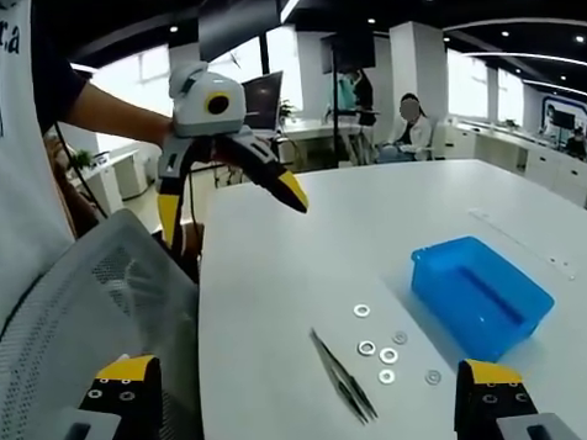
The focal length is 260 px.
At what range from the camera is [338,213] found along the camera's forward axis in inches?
21.41

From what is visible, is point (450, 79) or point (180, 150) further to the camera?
point (450, 79)

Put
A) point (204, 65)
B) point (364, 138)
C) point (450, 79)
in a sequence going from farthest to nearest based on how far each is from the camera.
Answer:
point (450, 79) > point (364, 138) > point (204, 65)

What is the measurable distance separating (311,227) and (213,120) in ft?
0.99

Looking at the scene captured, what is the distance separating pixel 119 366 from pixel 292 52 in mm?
4631

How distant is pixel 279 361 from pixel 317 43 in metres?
4.66

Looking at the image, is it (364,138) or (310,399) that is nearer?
(310,399)

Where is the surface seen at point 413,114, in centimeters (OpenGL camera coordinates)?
(117.6, 109.6, -228.1)

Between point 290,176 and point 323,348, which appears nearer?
point 323,348

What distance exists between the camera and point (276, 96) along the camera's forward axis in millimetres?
837

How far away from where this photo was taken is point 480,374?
0.07 meters

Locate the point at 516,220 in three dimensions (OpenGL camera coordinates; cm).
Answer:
(52.4, 1.6, -45.5)

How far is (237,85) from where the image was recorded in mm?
237

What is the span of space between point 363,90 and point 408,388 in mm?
2393

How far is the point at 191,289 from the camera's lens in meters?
0.36

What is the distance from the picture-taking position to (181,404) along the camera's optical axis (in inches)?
7.90

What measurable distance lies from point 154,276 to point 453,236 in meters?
0.50

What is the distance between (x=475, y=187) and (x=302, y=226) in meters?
0.55

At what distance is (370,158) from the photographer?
2500 millimetres

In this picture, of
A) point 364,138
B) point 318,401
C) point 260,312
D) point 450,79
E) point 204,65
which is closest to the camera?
point 318,401

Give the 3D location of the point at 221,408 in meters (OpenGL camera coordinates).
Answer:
(-0.071, -0.171, -0.189)

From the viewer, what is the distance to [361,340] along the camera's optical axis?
25.1 centimetres

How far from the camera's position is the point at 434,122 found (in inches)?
90.27
